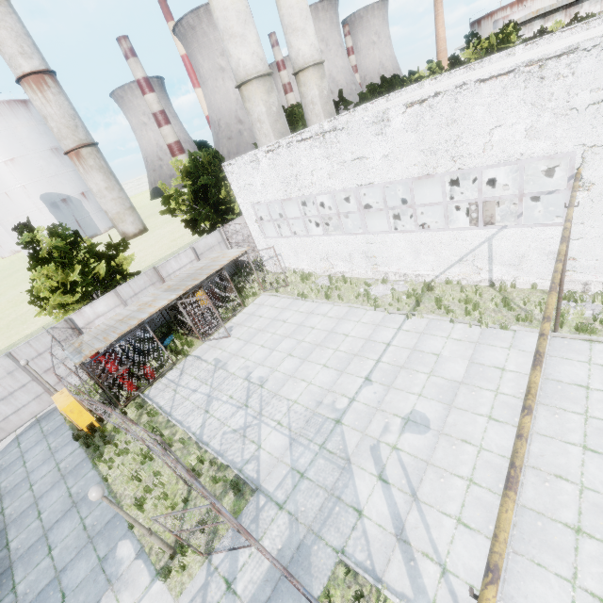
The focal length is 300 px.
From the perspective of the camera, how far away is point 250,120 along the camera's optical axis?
23.3m

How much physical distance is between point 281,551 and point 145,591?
3.74 meters

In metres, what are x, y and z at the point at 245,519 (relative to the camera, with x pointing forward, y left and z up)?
(8.48, 1.58, -6.14)

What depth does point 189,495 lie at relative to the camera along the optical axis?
9664 millimetres

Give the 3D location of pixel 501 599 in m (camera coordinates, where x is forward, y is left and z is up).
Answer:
(5.75, -3.82, -5.69)

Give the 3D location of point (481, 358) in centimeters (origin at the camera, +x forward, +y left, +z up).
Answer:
(1040, -622, -197)

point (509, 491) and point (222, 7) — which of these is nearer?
point (509, 491)

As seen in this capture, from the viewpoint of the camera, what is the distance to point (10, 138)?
236 ft

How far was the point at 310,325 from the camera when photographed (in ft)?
50.4

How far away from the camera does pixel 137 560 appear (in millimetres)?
8516

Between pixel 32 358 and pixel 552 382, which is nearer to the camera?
pixel 552 382

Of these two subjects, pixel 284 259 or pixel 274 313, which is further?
pixel 284 259

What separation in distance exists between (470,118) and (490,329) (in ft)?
24.8

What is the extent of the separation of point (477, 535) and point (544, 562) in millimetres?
1148

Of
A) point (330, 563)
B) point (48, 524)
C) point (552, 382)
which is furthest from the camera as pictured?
point (48, 524)

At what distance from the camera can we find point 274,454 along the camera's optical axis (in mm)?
9891

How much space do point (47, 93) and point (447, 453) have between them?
232 feet

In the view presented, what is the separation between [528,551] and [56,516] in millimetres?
14219

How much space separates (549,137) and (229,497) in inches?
591

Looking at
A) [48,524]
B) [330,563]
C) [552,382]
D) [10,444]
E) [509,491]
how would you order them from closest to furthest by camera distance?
1. [509,491]
2. [330,563]
3. [552,382]
4. [48,524]
5. [10,444]

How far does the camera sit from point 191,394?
13.9 meters

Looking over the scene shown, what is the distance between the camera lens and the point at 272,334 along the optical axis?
1583 cm

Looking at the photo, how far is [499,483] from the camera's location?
23.9 feet
